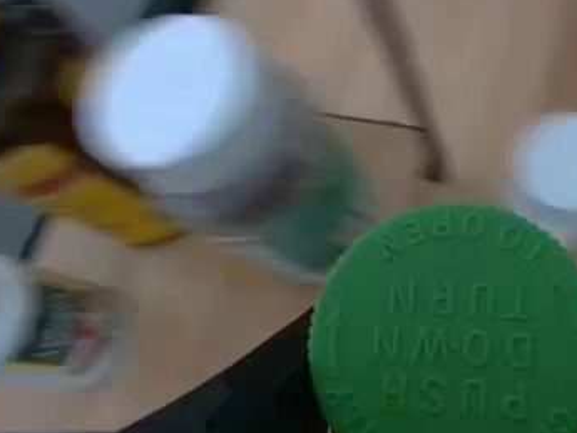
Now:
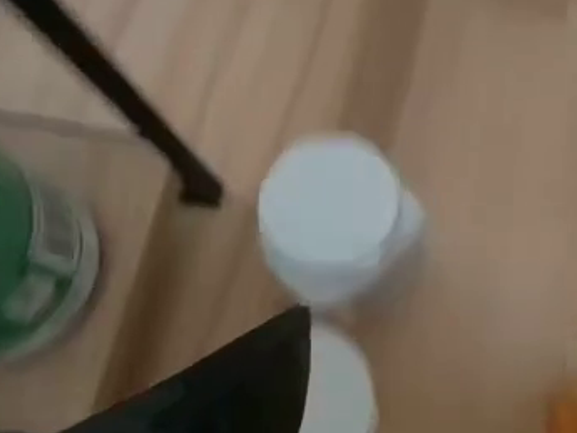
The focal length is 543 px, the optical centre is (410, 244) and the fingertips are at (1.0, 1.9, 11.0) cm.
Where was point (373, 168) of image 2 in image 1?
out of view
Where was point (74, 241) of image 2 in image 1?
[371, 196]
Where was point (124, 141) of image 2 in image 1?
[387, 123]
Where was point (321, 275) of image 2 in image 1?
[576, 220]
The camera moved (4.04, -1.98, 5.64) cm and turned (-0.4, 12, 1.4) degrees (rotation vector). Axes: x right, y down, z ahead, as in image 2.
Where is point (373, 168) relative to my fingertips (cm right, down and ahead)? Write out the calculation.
Match in image 1: out of view, so can't triangulate
Depth ~ 15.2 cm
Right of the camera = (x - centre x) * depth / focal length = (373 - 410) * 15.2 / 543 = -1.0 cm
Down from the camera = (y - centre y) * depth / focal length = (168 - 244) * 15.2 / 543 = -2.1 cm
From the fingertips = (right, down, depth) - fingertips = (-1.0, -2.1, 15.2) - (1.0, 1.9, 11.0) = (-2.0, -4.0, 4.2) cm
Would the fingertips close on that exact spot? no
